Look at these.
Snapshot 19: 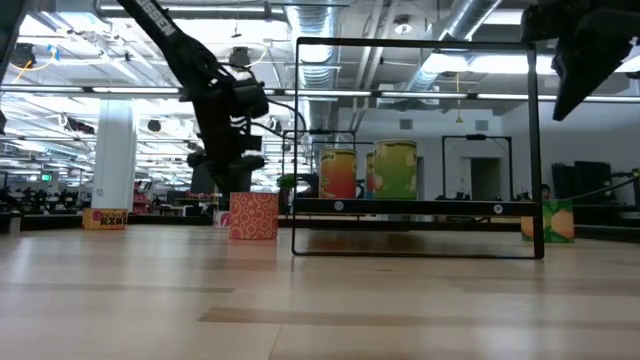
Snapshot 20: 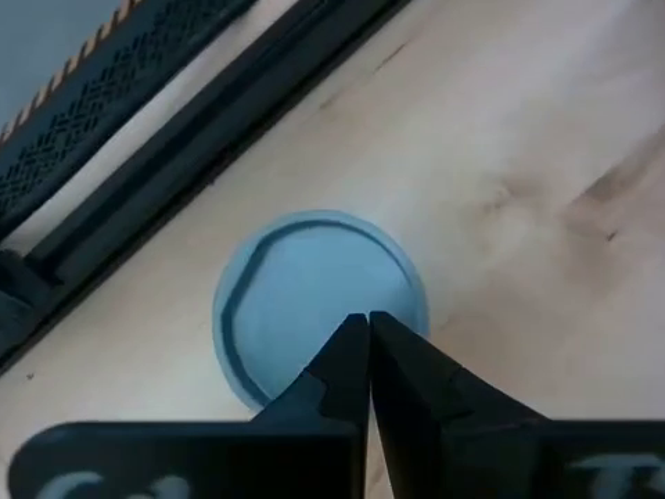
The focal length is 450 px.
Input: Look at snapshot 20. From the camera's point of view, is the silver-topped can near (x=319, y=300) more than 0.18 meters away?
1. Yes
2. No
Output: 2. No
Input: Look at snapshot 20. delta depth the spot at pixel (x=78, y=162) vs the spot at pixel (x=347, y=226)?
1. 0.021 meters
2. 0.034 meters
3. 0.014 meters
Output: 2. 0.034 meters
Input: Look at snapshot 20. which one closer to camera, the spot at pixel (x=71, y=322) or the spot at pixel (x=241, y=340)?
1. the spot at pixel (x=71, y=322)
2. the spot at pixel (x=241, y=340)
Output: 2. the spot at pixel (x=241, y=340)
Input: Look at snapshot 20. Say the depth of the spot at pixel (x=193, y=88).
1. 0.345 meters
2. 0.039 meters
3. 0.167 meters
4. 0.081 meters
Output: 3. 0.167 meters
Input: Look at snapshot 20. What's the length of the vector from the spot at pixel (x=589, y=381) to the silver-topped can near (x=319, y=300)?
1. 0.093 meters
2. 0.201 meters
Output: 1. 0.093 meters
